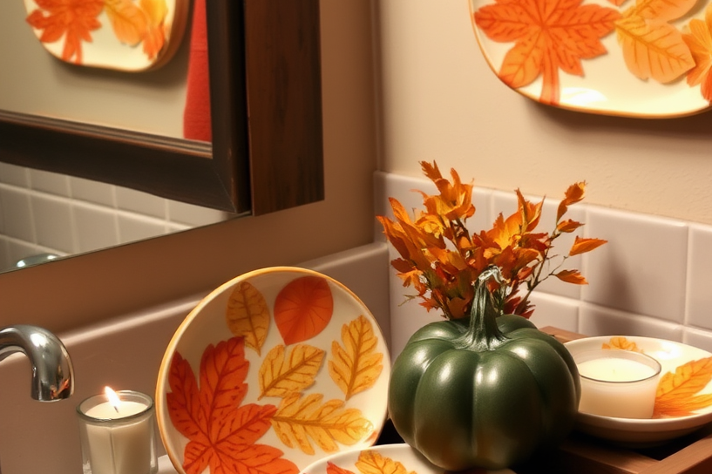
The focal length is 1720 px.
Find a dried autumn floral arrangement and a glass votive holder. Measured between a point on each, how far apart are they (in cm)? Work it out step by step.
Dried autumn floral arrangement: at (470, 253), depth ~ 125.5 cm
Glass votive holder: at (117, 442), depth ~ 121.9 cm
Difference across the image ~ 28.5 cm
Depth difference = 125.5 - 121.9 = 3.6 cm
Distance = sqrt(difference across the image**2 + depth difference**2) = sqrt(28.5**2 + 3.6**2) = 28.7 cm
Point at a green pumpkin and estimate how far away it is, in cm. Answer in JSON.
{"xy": [484, 389], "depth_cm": 113.8}
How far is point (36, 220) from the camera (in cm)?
123.8
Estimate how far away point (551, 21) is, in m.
1.335
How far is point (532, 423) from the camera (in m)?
1.142
